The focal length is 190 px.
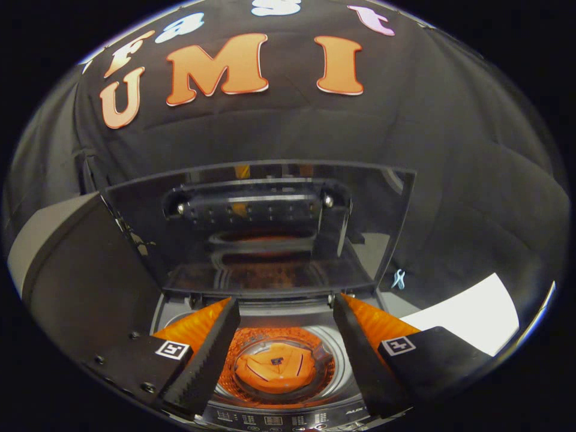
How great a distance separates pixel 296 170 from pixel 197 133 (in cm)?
62.2

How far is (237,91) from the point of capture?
1.691 ft

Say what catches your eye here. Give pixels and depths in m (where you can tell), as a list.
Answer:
- flat white sheet [467, 315]
- raised lid [257, 227]: 0.209 m
- black cloth wall [467, 180]
- small pale-blue clip [399, 279]: 1.085 m
- big dark panel [89, 287]

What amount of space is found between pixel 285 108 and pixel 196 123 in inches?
12.91

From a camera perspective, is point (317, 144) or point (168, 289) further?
point (317, 144)

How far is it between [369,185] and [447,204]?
2.959ft

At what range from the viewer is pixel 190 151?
64.0 cm

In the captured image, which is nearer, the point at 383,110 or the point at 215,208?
the point at 215,208

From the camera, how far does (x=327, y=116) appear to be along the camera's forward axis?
23.32 inches

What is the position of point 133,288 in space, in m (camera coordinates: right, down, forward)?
(-0.256, 0.137, 0.217)

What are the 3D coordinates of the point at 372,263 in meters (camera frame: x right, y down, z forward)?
(0.129, 0.081, 0.266)

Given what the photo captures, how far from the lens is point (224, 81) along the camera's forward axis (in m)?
0.481

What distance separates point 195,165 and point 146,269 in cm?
55.9

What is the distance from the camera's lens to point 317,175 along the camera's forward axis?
18.5 cm

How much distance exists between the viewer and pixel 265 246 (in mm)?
232

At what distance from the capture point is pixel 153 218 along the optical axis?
197 millimetres

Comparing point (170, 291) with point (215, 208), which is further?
point (170, 291)

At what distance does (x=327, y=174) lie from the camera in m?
0.185
